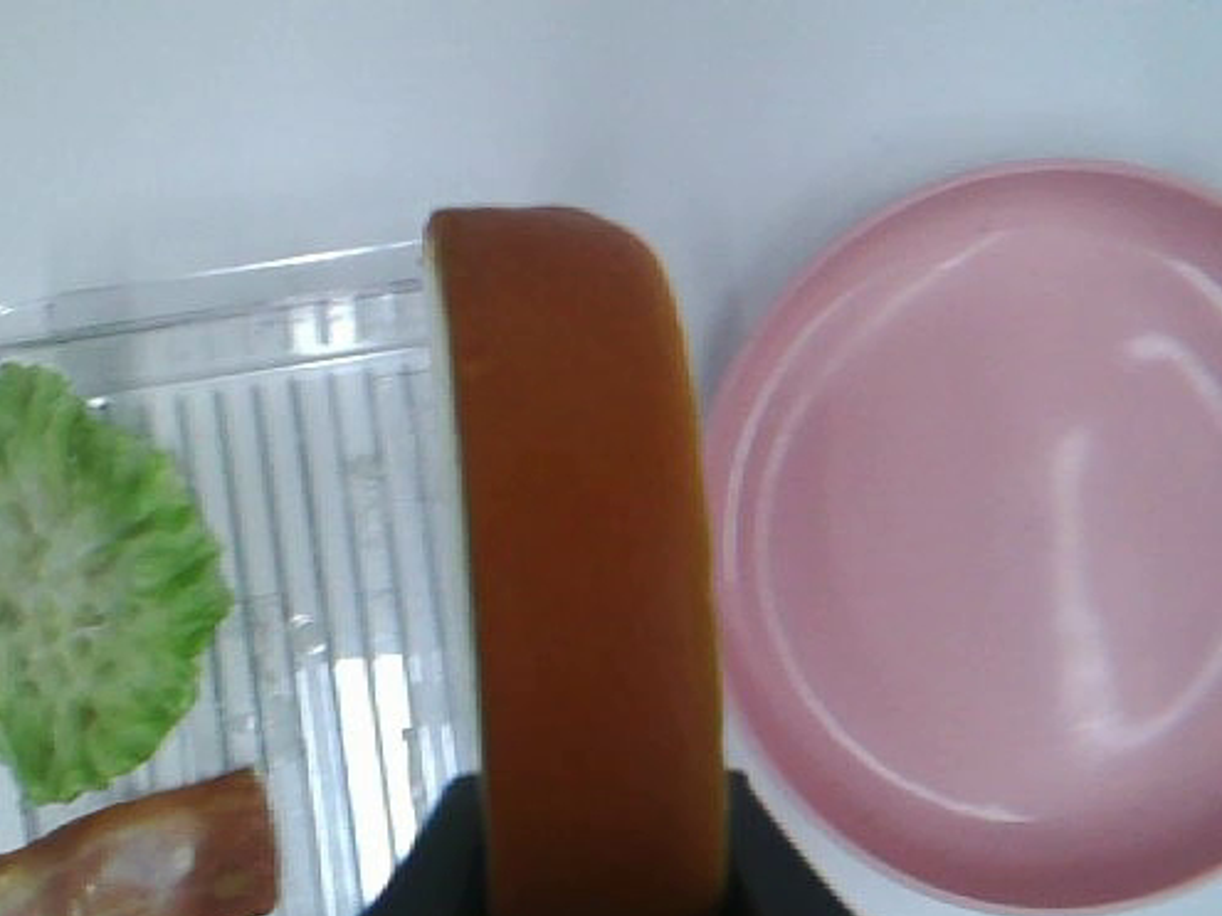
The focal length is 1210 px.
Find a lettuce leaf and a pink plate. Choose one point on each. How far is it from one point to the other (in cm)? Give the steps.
Lettuce leaf: at (82, 611), depth ≈ 33.7 cm
Pink plate: at (1043, 462), depth ≈ 36.4 cm
Gap across the image ≈ 27.8 cm
Depth gap = 36.4 - 33.7 = 2.7 cm
Distance = √(gap across the image² + depth gap²) = √(27.8² + 2.7²) = 27.9 cm
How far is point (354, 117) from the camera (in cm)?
36.5
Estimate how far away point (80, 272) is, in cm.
36.1
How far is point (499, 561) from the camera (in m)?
0.08
